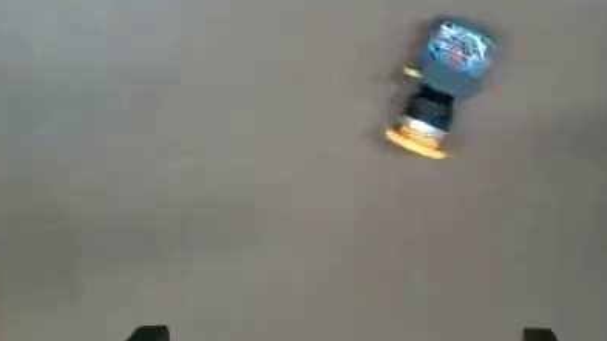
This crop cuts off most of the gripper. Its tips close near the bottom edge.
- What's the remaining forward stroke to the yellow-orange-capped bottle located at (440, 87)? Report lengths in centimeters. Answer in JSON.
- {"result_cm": 19.4}
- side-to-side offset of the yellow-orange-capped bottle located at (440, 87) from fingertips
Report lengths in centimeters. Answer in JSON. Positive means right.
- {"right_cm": 3.9}
